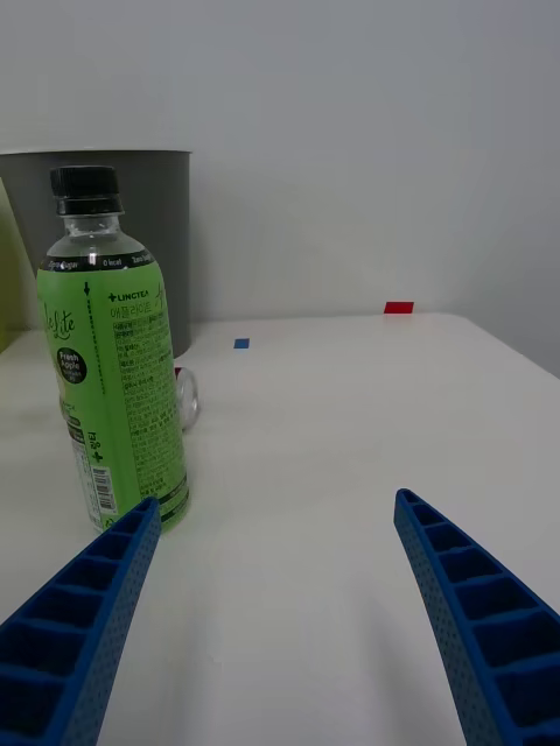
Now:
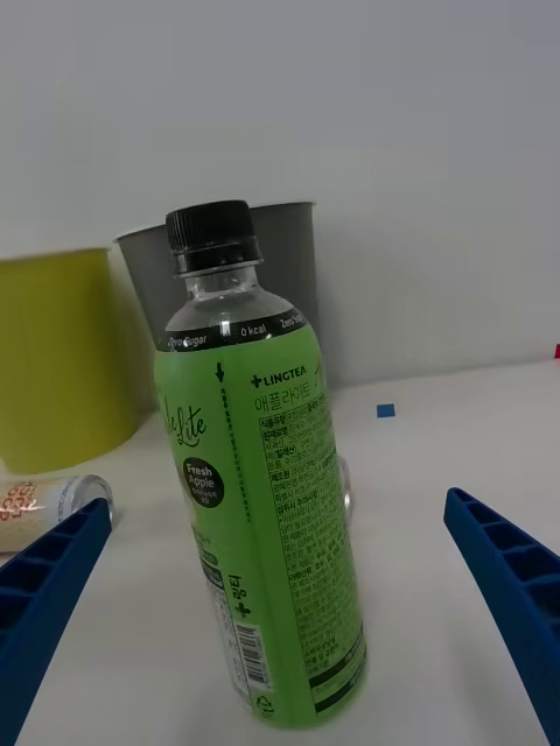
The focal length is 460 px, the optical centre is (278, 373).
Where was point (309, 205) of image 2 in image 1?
[187, 155]
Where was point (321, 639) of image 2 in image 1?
[152, 478]
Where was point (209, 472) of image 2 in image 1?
[76, 358]
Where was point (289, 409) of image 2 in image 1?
[135, 319]
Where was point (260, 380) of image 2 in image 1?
[115, 297]
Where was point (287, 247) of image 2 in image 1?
[163, 190]
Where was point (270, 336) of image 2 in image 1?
[126, 267]
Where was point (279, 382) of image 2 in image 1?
[128, 300]
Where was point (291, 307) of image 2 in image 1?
[142, 248]
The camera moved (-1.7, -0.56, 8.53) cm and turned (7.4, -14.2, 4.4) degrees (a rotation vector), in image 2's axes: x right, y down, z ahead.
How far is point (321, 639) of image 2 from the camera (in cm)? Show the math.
In image 1: (152, 478)
Lens distortion: small
Without the rotation = (152, 478) rotated by (-7.4, 14.2, -4.4) degrees = (277, 543)
Disparity in y = 543 − 639 = -96 px
Pixels from centre = 543 − 373 = 170 px
Depth = (focal length × move down − pixels from centre × move ahead) / disparity = (460 × (-0.56) − 170 × 8.53) / (-96) = (-257.6 − 1450.1) / (-96) = -1707.7 / (-96) = 17.8 cm
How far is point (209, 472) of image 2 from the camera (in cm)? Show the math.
In image 1: (76, 358)
Lens distortion: small
Without the rotation = (76, 358) rotated by (-7.4, 14.2, -4.4) degrees = (202, 427)
Disparity in y = 427 − 472 = -45 px
Pixels from centre = 427 − 373 = 54 px
Depth = (focal length × move down − pixels from centre × move ahead) / disparity = (460 × (-0.56) − 54 × 8.53) / (-45) = (-257.6 − 460.62) / (-45) = -718.22 / (-45) = 16.0 cm
